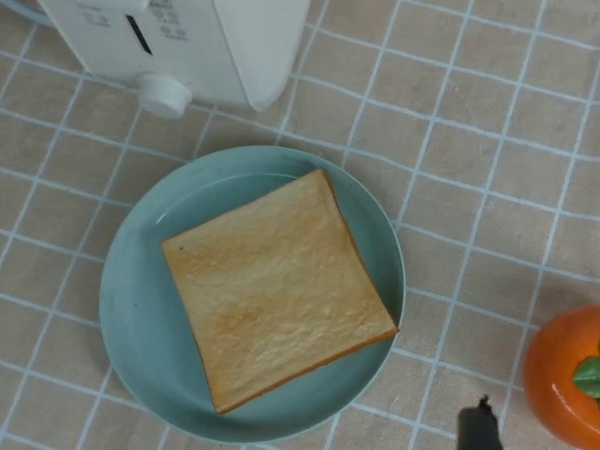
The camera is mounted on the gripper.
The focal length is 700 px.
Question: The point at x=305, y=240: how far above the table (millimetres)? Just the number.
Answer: 34

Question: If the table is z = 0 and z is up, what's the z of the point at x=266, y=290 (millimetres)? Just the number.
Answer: 35

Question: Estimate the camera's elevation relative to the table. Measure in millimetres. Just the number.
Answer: 427

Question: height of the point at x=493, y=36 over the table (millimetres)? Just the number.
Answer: 0

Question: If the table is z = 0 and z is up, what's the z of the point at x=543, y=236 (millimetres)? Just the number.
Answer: 0

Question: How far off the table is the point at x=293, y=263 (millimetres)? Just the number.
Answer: 35

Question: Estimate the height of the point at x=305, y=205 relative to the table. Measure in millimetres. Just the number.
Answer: 33

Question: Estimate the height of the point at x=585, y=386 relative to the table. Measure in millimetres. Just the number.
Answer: 58

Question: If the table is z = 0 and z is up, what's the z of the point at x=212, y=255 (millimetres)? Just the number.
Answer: 33

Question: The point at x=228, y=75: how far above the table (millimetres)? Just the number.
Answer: 71

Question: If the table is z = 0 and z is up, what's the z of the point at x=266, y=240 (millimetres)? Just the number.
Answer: 33

